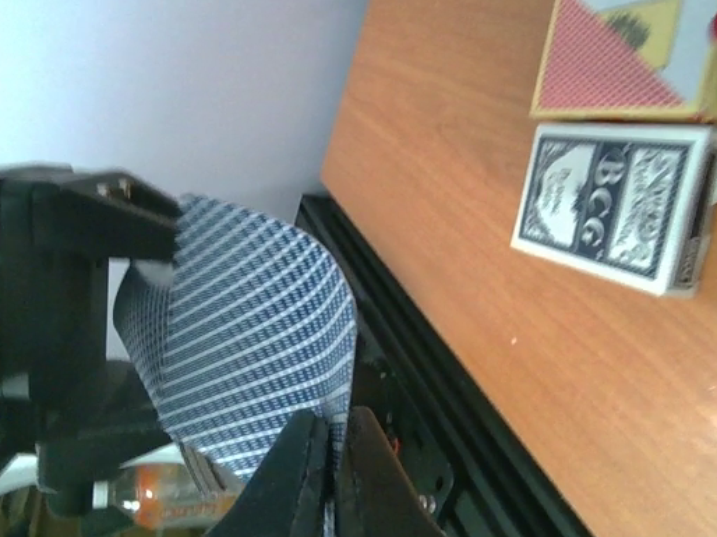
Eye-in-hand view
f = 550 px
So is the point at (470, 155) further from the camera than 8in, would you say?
Yes.
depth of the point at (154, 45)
20.1in.
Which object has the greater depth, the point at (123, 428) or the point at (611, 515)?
The point at (611, 515).
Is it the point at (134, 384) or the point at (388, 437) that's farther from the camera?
The point at (388, 437).
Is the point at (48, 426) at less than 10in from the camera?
Yes.
